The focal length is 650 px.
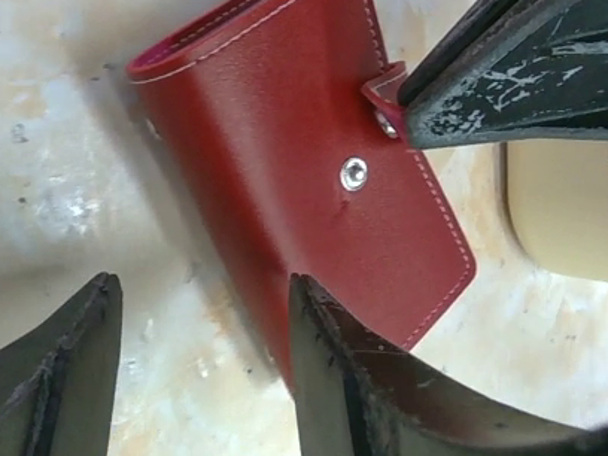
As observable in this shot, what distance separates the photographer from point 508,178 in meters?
0.259

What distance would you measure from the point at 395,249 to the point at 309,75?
5.6 cm

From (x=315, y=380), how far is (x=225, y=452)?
0.307 ft

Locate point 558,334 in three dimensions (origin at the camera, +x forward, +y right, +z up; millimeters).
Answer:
(301, 109, -46)

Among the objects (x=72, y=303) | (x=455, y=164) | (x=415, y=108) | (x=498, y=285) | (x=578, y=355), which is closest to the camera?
(x=72, y=303)

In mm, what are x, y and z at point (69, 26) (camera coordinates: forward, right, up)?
(144, -55, 48)

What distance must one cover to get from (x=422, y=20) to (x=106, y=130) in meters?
0.124

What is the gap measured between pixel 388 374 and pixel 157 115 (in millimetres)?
81

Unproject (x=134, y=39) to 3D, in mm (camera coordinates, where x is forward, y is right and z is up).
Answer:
(156, -42, 47)

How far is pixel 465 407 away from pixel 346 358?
21 millimetres

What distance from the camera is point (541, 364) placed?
294mm

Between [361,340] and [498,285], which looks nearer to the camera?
[361,340]

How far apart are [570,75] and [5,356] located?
12.5 centimetres

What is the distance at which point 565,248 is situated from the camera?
0.820ft

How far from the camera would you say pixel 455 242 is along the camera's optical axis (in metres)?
0.199

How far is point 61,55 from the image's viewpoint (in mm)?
144

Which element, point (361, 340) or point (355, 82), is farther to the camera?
point (355, 82)

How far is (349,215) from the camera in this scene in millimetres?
170

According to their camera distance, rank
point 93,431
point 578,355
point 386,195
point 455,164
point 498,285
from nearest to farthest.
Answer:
point 93,431
point 386,195
point 455,164
point 498,285
point 578,355

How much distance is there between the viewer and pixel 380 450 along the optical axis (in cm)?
6.9

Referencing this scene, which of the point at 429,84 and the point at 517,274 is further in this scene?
the point at 517,274

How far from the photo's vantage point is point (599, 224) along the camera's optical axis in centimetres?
23.3

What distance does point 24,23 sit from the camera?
0.137 meters
